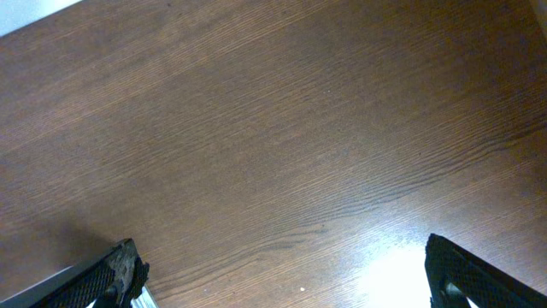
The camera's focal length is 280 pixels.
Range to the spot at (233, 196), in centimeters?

37.2

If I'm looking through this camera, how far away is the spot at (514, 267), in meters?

0.370

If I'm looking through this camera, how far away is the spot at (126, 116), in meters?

0.374

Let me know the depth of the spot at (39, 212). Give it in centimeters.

37.5

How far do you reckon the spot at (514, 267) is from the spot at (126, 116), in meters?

0.562

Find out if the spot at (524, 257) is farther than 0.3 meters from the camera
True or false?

true

